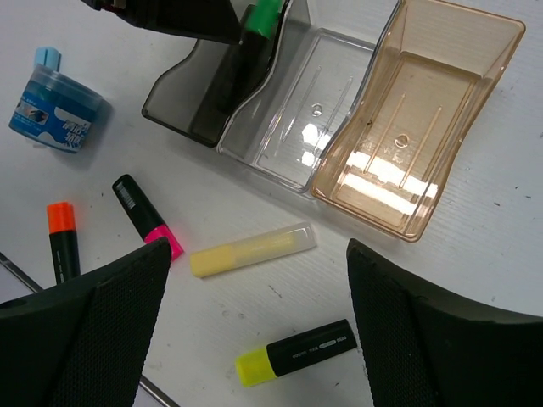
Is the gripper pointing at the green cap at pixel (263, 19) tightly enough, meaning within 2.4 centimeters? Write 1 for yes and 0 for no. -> 1
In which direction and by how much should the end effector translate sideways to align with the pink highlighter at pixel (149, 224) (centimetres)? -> left by 11.4 centimeters
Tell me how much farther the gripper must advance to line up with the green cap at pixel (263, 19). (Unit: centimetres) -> 21.8 centimeters
